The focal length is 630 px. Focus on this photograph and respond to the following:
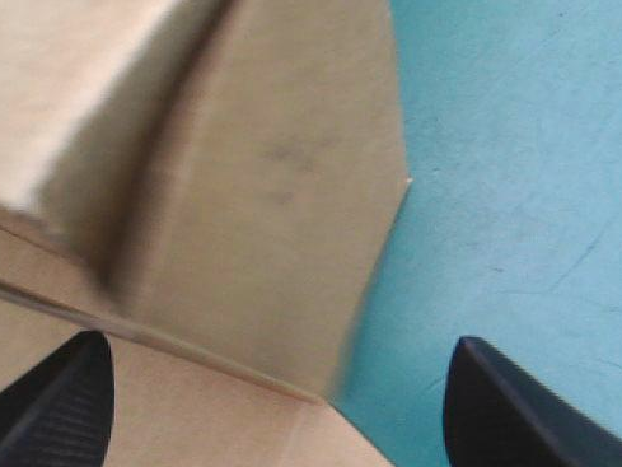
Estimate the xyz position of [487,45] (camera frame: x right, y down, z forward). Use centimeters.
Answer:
(8.1, -8.7, 29.5)

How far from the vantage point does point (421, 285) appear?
10.82 inches

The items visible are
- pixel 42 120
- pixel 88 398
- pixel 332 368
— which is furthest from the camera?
pixel 332 368

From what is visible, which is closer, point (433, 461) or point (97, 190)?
point (97, 190)

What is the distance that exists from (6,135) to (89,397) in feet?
0.17

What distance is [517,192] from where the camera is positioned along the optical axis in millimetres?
277

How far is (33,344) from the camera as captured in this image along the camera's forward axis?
30.0 cm

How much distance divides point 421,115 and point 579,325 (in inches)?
4.38

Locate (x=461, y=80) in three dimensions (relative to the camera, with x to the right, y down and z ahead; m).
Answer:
(0.069, -0.070, 0.293)

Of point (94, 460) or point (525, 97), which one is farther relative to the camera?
point (525, 97)

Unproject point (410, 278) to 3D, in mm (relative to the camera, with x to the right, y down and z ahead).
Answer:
(43, 19, 277)

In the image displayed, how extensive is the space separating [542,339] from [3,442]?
0.742 ft

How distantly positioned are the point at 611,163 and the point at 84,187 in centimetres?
24.8

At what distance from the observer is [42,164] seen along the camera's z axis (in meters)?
0.07

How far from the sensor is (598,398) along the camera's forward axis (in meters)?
0.25

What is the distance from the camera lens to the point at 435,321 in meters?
0.27

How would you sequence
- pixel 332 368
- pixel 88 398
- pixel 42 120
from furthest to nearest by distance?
pixel 332 368 > pixel 88 398 > pixel 42 120

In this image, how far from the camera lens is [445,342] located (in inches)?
10.56

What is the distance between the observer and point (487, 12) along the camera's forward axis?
298 millimetres

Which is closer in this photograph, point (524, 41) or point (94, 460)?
point (94, 460)

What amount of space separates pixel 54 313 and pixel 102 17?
250 mm

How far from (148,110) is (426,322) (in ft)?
0.67

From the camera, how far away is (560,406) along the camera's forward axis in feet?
0.32
